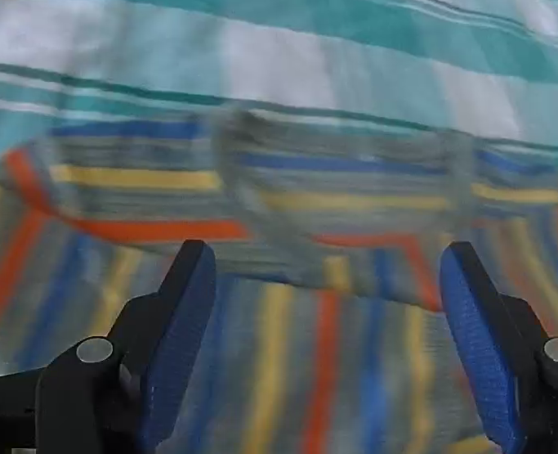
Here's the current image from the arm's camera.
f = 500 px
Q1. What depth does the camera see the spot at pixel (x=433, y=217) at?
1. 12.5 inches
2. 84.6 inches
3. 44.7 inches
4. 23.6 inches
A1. 1.

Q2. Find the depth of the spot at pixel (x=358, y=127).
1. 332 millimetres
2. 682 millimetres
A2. 1.

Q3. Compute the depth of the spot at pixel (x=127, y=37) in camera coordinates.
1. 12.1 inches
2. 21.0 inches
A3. 1.

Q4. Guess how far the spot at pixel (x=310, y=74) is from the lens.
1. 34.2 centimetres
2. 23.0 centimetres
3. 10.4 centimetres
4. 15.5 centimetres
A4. 1.

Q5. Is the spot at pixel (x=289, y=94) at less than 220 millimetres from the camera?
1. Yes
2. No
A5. 2.

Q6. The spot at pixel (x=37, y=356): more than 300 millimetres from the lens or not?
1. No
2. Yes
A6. 1.

